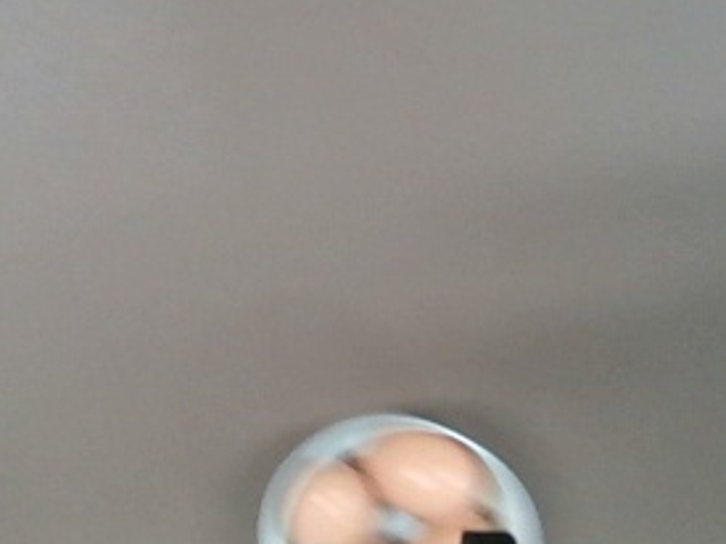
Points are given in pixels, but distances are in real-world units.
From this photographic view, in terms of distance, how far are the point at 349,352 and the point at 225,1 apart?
0.182 m

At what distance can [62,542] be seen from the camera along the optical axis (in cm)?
52.1

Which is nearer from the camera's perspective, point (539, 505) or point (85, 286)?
point (85, 286)

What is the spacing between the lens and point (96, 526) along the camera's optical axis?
1.709 feet

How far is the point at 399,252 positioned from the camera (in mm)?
507

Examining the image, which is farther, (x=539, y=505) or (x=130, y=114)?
(x=539, y=505)

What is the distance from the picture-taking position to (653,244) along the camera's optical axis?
1.689 ft

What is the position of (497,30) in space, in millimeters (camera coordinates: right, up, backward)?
(63, 116, -492)

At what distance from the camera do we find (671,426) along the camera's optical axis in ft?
1.743

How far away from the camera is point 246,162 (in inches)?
19.45

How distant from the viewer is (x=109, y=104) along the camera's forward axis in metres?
0.485

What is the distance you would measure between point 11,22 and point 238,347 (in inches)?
7.68

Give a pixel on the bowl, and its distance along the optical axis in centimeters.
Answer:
[275,542], 49.2 centimeters

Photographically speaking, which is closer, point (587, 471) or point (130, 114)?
point (130, 114)

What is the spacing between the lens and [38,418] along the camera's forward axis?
0.509 metres

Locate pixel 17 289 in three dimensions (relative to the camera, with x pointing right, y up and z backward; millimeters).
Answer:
(-173, -9, -497)

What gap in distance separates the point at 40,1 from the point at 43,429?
0.703 ft

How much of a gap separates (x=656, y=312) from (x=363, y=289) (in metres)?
0.143
